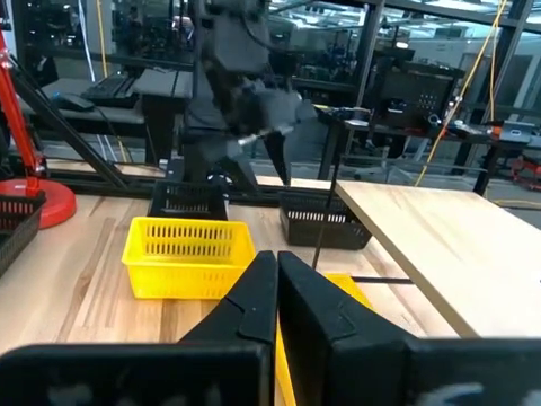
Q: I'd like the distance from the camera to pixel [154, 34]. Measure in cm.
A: 316.7cm
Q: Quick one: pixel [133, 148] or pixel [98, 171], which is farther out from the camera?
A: pixel [133, 148]
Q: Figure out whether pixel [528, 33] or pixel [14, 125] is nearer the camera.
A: pixel [14, 125]
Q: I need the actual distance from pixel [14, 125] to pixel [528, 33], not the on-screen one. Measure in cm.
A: 465.2cm
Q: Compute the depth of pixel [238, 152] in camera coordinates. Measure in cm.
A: 44.1cm
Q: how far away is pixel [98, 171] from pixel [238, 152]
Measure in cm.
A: 36.6cm
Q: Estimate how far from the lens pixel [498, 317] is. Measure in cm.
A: 24.5cm
